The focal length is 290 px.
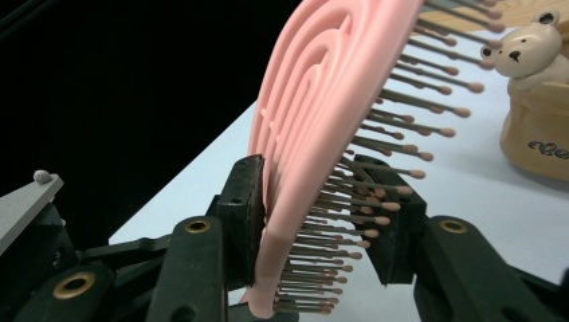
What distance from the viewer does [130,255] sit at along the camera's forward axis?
0.158 metres

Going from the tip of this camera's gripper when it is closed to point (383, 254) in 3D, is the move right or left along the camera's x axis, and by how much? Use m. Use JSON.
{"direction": "right", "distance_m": 0.019}

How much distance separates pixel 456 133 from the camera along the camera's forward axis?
0.251 meters

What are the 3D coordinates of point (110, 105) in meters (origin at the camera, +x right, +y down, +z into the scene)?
(-0.557, -0.179, 0.934)

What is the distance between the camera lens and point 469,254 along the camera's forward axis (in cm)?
6.1

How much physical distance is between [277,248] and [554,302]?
0.189 ft

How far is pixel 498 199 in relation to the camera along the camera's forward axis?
0.198 metres

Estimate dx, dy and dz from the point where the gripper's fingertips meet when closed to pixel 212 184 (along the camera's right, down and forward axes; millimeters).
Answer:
(-108, 26, 293)

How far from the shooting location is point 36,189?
0.127 metres

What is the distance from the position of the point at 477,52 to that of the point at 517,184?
0.575 ft

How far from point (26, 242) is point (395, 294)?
0.203 meters

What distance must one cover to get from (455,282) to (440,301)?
0.43 inches

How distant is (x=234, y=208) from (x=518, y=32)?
0.171 meters

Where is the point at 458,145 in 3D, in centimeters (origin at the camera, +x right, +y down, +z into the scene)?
(14.6, -1.3, 24.3)

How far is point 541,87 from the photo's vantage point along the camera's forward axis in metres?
0.150

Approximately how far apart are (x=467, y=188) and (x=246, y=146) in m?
0.290

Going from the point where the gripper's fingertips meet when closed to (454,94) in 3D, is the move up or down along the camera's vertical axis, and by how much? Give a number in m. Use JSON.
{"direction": "up", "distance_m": 0.071}

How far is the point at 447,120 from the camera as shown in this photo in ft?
0.876

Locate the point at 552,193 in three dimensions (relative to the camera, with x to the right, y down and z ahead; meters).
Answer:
(0.170, 0.021, 0.183)

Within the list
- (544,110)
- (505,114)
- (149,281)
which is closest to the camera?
(149,281)

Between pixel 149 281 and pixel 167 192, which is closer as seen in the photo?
pixel 149 281

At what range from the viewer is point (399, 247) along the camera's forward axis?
7.7 centimetres

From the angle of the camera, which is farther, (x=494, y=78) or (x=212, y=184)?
(x=212, y=184)

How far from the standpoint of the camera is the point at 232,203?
0.074m

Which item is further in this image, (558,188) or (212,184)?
(212,184)

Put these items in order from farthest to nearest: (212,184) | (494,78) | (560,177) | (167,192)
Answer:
(167,192) > (212,184) > (494,78) > (560,177)

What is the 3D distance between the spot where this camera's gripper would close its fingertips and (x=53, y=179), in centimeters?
11.5
